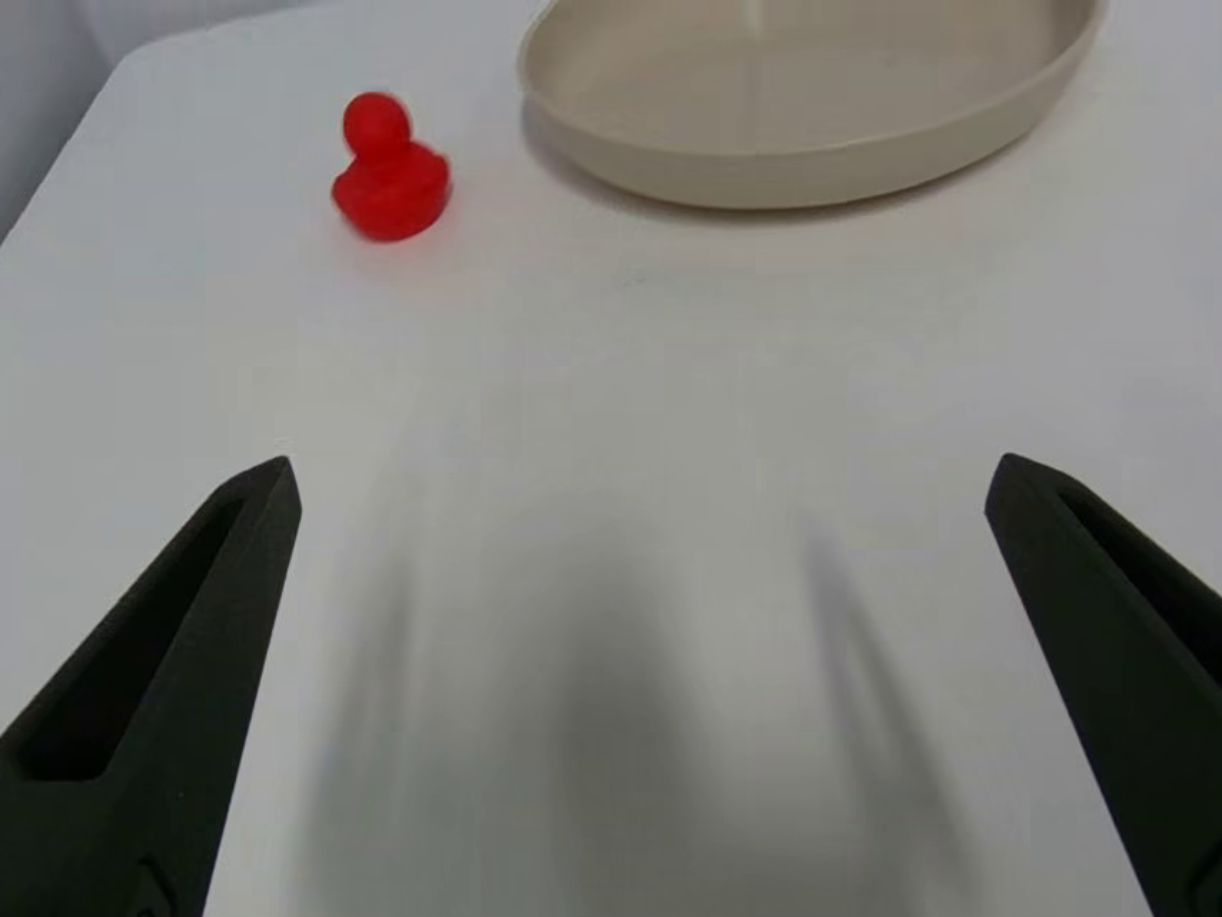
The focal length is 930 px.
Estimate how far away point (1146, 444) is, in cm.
22.5
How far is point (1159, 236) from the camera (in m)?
0.274
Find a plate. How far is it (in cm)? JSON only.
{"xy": [802, 159], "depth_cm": 29.0}
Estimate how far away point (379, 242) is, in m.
0.355
